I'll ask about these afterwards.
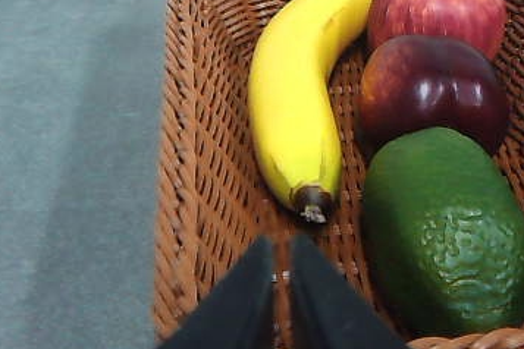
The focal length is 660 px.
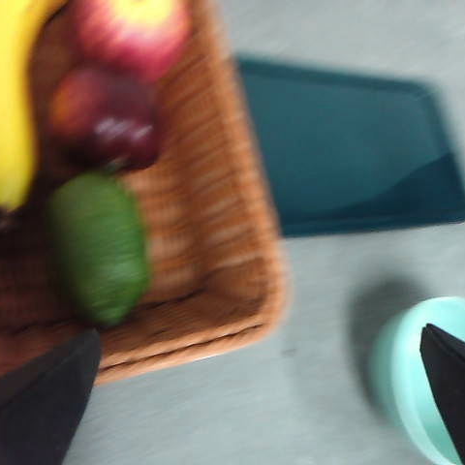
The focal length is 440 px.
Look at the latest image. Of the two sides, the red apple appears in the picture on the left.
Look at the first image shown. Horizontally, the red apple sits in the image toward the right.
